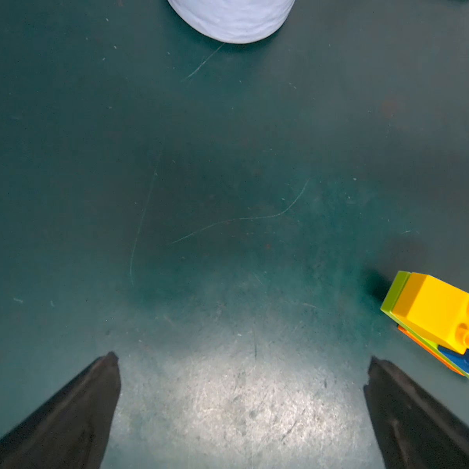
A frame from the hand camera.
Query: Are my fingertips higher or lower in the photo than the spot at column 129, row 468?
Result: Higher
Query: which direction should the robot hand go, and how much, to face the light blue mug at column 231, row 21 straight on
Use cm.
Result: Left 1 cm; up 12 cm
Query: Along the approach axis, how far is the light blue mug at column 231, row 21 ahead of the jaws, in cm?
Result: Roughly 15 cm
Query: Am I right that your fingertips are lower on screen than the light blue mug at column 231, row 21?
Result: Yes
